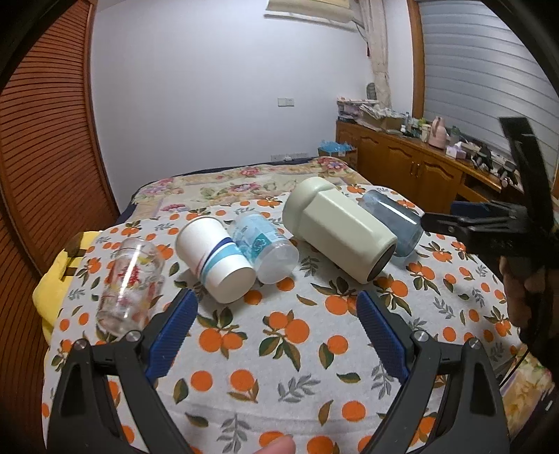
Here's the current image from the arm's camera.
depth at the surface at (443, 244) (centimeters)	30.1
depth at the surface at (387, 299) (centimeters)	22.2
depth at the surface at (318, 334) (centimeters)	19.2
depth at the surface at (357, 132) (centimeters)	183.2
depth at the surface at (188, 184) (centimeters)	116.4
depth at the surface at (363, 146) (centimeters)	180.2
